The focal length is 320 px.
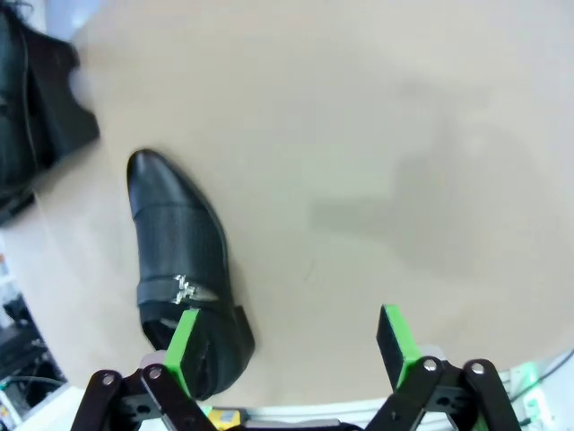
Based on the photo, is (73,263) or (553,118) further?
(73,263)

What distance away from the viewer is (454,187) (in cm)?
26.2

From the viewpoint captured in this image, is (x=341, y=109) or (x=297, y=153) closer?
(x=341, y=109)

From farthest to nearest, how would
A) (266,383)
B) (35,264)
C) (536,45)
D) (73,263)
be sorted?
(35,264) → (73,263) → (266,383) → (536,45)

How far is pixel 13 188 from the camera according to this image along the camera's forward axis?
0.285 meters

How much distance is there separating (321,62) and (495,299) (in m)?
0.282

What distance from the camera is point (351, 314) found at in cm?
32.3

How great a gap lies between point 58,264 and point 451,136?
60.3cm

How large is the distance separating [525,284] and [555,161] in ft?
0.403

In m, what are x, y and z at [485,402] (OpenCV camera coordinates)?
(0.056, 0.051, 0.069)

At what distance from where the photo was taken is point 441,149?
257mm

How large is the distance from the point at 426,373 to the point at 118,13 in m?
0.467

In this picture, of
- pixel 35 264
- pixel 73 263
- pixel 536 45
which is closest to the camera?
pixel 536 45

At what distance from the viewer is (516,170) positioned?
23.8 centimetres

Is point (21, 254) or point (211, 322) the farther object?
point (21, 254)

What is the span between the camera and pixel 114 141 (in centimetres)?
36.3

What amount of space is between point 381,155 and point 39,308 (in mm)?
717

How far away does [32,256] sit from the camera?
501 mm

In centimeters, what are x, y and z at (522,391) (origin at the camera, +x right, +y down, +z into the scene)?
(39.1, 28.0, 38.8)

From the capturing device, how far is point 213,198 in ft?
1.106

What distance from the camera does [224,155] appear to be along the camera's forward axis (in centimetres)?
32.1

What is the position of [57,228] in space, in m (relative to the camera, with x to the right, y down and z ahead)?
(-0.379, 0.010, 0.445)

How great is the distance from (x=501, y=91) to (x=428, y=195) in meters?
0.119
